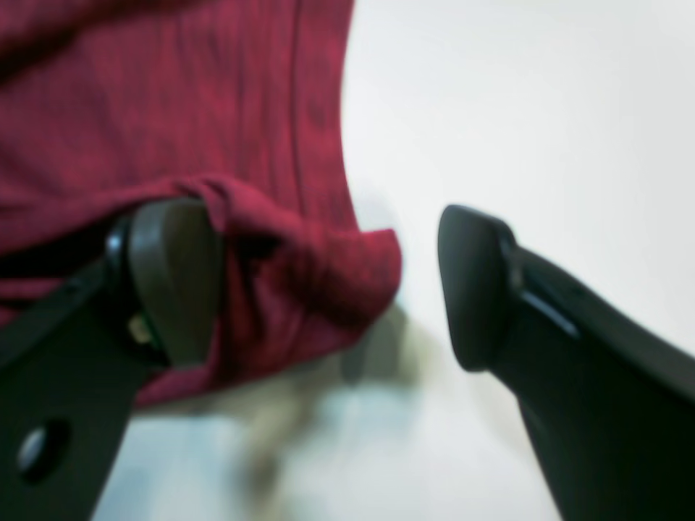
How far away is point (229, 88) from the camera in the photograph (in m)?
0.14

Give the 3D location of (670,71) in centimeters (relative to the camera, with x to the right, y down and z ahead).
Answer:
(11.0, -6.4, 13.9)

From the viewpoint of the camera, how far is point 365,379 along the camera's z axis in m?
0.13

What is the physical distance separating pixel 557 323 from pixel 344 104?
0.331ft

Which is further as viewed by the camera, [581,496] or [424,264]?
[424,264]

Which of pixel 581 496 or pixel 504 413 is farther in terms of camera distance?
pixel 504 413

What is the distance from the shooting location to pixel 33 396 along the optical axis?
5.4cm

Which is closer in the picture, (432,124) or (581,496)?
(581,496)

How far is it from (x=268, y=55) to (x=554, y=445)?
13.8cm

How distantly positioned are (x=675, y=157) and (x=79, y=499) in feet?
0.61

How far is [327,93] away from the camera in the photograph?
13.6 cm

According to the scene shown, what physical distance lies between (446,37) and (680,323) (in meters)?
0.12

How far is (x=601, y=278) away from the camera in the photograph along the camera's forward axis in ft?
0.44

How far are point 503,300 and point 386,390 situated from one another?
66mm

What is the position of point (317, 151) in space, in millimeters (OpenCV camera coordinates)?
(-10, -37, 134)

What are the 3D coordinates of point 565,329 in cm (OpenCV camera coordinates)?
(3.4, 1.1, 6.4)

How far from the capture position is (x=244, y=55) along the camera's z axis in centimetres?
13.6

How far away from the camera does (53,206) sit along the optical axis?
0.372 feet

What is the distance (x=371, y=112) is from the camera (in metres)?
0.14

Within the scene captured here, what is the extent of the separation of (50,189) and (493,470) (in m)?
0.16

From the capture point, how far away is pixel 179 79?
13.7cm
